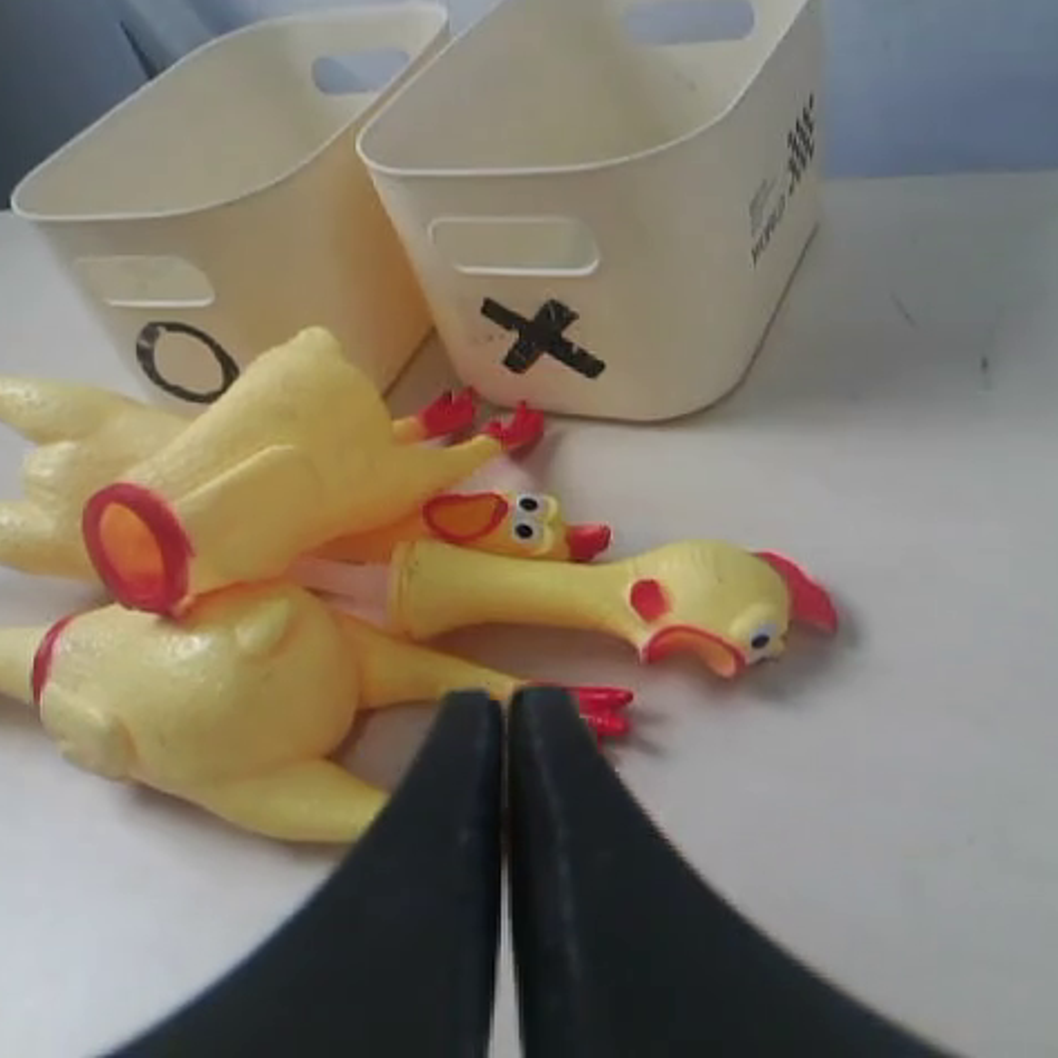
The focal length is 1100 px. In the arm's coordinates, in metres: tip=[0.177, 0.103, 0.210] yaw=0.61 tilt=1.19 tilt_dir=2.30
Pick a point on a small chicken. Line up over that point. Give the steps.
Small chicken: at (222, 710)
Where the gripper would land: below the picture
Gap right in the picture ≈ -0.145 m
Gap up in the picture ≈ 0.151 m
Picture right, in the arm's axes = (cos(yaw), sin(yaw)) = (cos(0.61), sin(0.61)) = (0.820, 0.573)
Picture up, in the arm's axes = (-sin(yaw), cos(yaw)) = (-0.573, 0.820)
Move = gap right * picture right + gap up * picture up = -0.145 * (0.820, 0.573) + 0.151 * (-0.573, 0.820) = (-0.205, 0.041) m
Goal = tip + move = (0.177, 0.103) + (-0.205, 0.041) = (-0.028, 0.144) m
Length of the move = sqrt((-0.205)^2 + 0.041^2) = 0.209 m
Lined up already (within 0.02 m)? 0.209 >= 0.02, so no
